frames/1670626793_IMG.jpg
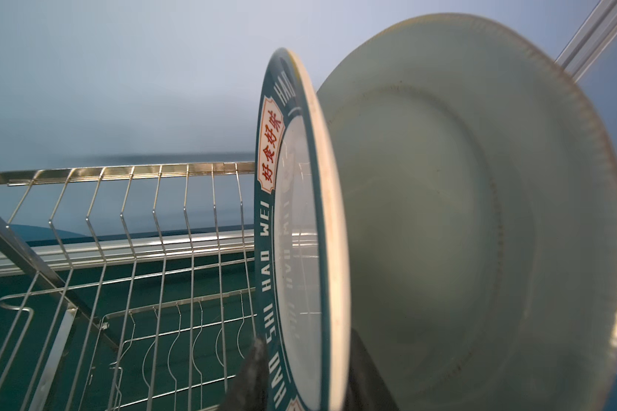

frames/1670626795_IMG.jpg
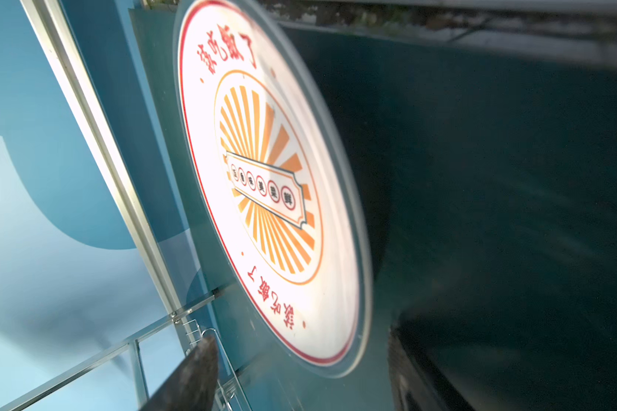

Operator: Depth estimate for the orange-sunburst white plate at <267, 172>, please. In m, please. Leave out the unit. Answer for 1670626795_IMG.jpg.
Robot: 0.129
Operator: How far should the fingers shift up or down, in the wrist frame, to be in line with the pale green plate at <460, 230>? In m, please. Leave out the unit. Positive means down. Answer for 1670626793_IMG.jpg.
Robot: -0.037
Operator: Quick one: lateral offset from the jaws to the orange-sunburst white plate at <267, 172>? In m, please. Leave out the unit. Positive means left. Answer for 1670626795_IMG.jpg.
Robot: 0.016
